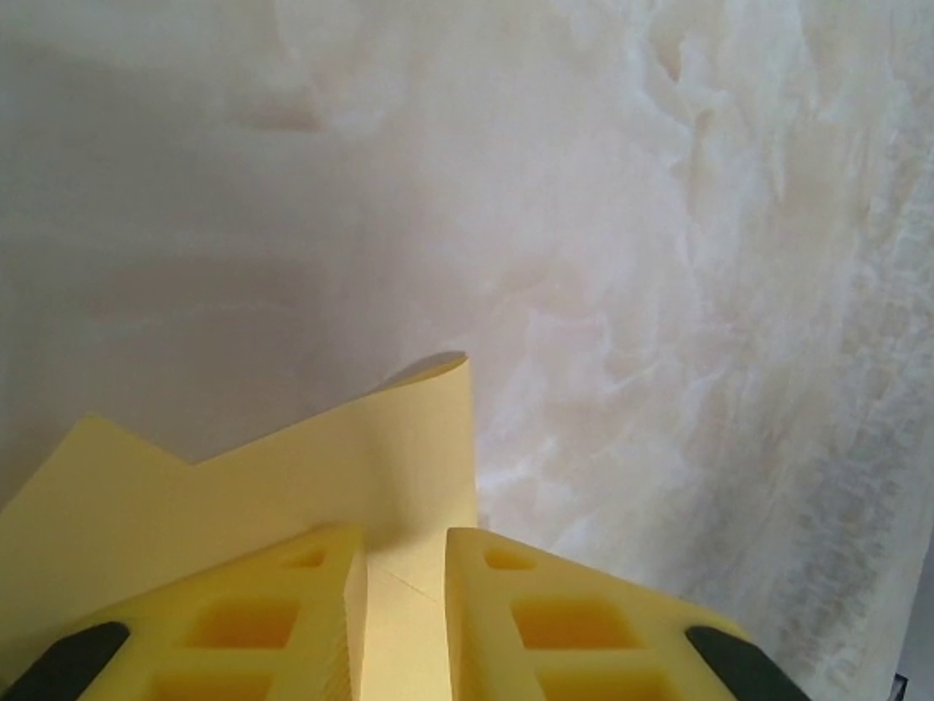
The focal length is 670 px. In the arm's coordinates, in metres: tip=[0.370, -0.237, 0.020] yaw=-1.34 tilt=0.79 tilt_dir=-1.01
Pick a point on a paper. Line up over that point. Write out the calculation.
Paper: pixel (117, 519)
Where the gripper would land: (383, 543)
Offset right in the image ≈ -0.037 m
Offset up in the image ≈ 0.018 m
Image right, in the arm's axes = (cos(yaw), sin(yaw)) = (cos(-1.34), sin(-1.34)) = (0.229, -0.973)
Image up, in the arm's axes = (-sin(yaw), cos(yaw)) = (0.973, 0.229)
Move = offset right · image right + offset up · image up = -0.037 · (0.229, -0.973) + 0.018 · (0.973, 0.229) = (0.009, 0.040) m
Target = tip + move = (0.370, -0.237) + (0.009, 0.040) = (0.379, -0.197) m
Distance to move = √(0.009² + 0.040²) = 0.041 m
Already lined up (within 0.02 m)? 0.041 ≥ 0.02, so no
